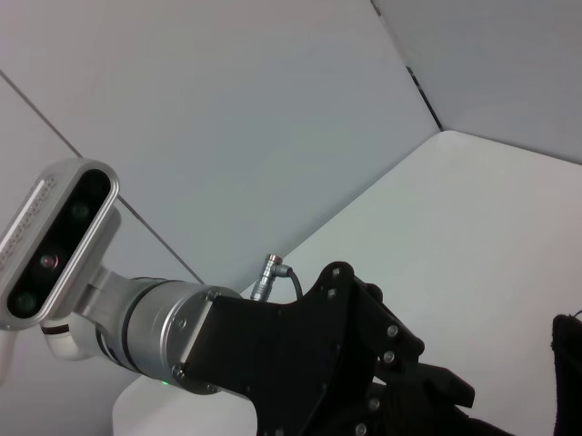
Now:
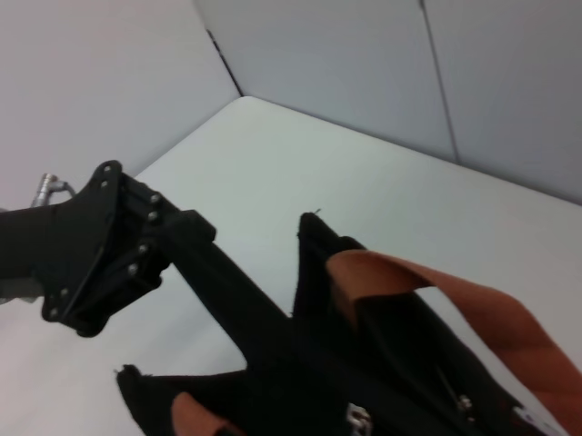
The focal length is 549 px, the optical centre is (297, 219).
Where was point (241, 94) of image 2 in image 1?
[441, 128]
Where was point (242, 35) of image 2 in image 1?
[446, 68]
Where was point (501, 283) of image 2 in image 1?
out of view
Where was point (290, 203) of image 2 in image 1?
[505, 251]
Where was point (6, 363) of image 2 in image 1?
[214, 403]
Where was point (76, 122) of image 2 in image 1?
[279, 167]
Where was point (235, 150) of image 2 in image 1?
[437, 190]
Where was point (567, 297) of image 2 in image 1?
out of view
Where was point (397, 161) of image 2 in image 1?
out of view
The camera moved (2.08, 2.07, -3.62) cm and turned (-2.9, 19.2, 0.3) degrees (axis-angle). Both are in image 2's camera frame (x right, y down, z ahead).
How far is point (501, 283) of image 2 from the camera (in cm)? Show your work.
Match in image 1: out of view, so can't triangulate
Depth by eye ≈ 43.4 cm
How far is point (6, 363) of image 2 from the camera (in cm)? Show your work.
Match in image 1: (214, 403)
Lens distortion: small
Corrected for the turn = (214, 403) rotated by (2.9, -19.2, -0.3) degrees = (12, 393)
Shift in y = 393 − 363 = 30 px
Pixels from centre = 393 − 219 = 174 px
Depth = (focal length × move down − pixels from centre × move ahead) / shift = (549 × 2.07 − 174 × (-3.62)) / 30 = (1136.43 − (-629.88)) / 30 = 1766.31 / 30 = 58.9 cm
